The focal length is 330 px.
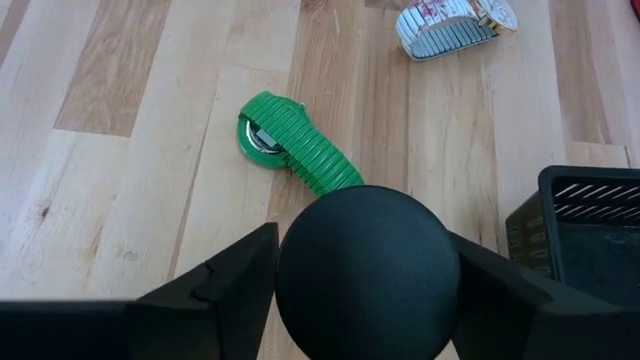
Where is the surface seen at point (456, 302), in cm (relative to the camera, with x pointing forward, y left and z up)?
(7.6, -3.2, -2.8)

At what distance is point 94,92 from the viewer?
0.651 feet

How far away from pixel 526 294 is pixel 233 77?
0.631ft

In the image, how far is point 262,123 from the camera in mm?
166

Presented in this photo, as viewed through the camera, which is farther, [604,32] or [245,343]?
[604,32]

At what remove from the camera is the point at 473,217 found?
185mm

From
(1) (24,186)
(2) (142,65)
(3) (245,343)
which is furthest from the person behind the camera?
(2) (142,65)

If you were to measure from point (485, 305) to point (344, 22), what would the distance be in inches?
7.95

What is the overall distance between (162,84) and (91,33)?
63 millimetres

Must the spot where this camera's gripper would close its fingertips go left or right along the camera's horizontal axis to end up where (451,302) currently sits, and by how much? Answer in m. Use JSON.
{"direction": "right", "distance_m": 0.020}

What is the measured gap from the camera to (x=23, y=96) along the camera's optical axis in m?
0.196

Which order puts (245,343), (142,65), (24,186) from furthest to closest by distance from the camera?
(142,65) → (24,186) → (245,343)

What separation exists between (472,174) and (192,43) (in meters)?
0.194

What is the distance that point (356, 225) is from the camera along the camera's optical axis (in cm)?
7.9

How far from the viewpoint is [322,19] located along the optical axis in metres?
0.220

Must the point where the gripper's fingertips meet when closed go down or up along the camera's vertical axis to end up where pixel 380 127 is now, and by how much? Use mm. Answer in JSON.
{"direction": "up", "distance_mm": 52}

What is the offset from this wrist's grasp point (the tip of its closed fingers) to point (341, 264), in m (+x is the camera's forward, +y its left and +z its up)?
(-0.032, 0.006, -0.001)

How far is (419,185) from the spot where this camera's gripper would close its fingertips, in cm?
9.4

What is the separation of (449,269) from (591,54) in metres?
0.236

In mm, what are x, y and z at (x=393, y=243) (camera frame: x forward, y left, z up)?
(78, -17, -15)

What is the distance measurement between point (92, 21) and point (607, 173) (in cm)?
30.0

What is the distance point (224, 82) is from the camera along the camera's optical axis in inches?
8.01

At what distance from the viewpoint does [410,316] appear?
74 mm

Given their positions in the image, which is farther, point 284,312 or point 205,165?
point 205,165

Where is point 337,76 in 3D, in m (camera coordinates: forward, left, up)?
(0.208, -0.011, 0.067)

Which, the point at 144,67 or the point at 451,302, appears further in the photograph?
the point at 144,67

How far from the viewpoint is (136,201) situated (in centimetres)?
18.1
